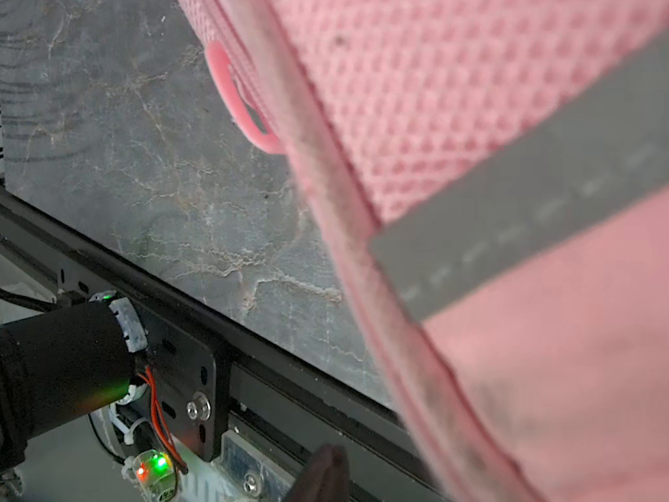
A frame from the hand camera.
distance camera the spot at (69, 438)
roughly 45.4 cm
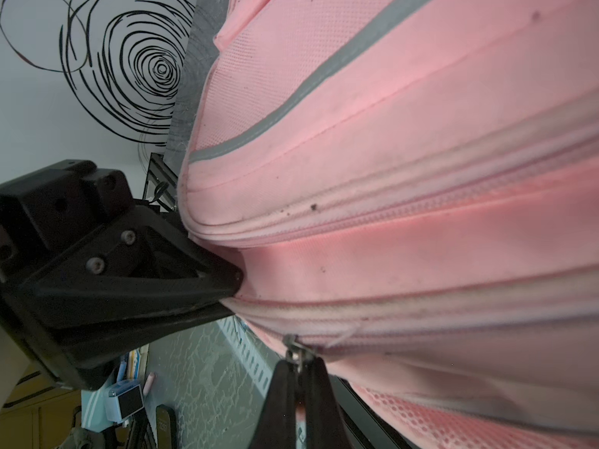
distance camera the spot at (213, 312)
roughly 12.2 cm
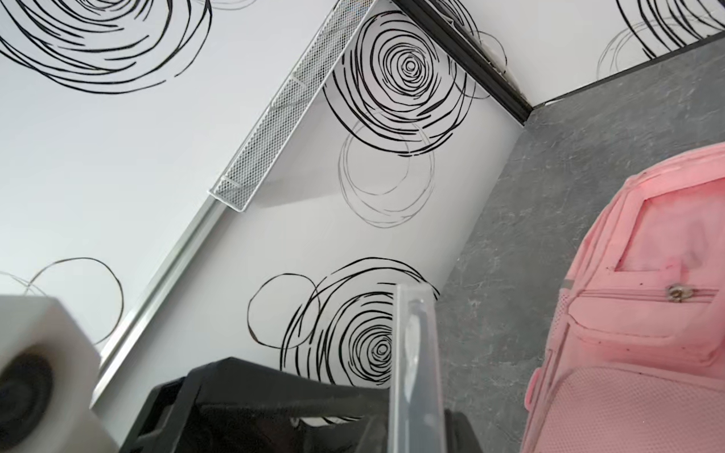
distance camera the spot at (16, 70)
roughly 58.1 cm
